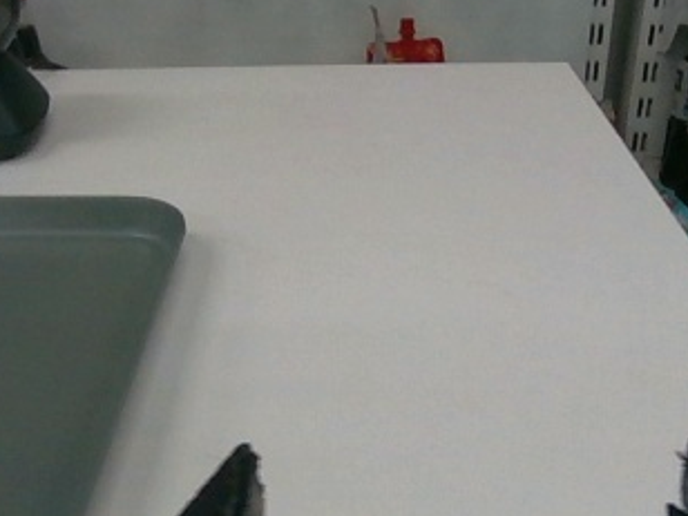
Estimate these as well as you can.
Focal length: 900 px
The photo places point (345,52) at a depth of 116.1 cm.
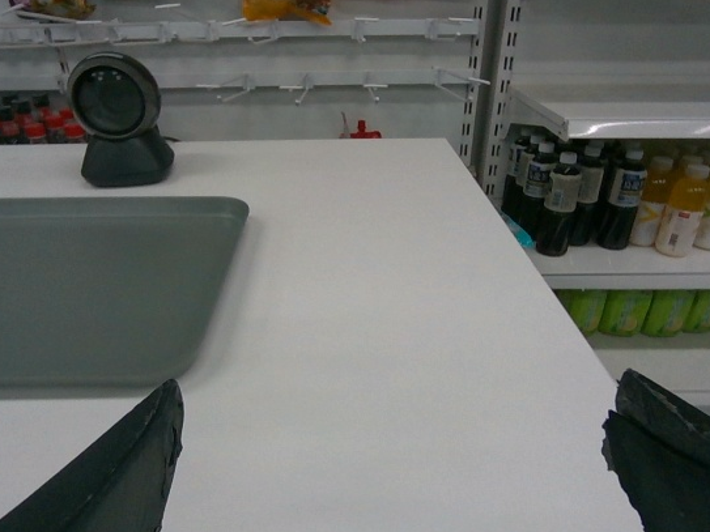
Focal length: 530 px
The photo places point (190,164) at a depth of 65.2 cm.
